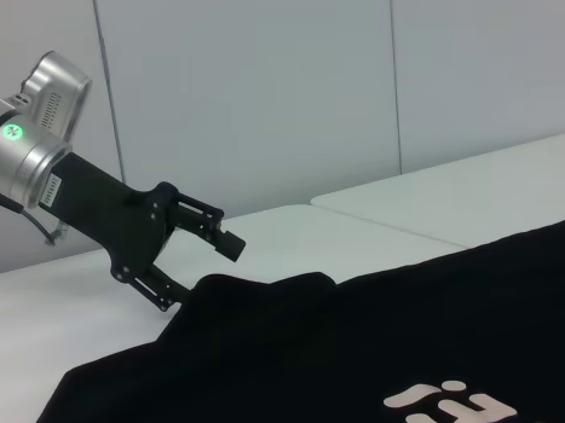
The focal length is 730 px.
depth of the pale panelled wall seen at (355, 46):
98cm
the point at (88, 122) depth:
85cm
the point at (333, 386) distance to camera:
45cm
distance between the point at (297, 128) and the pale panelled wall seen at (355, 46):
14cm
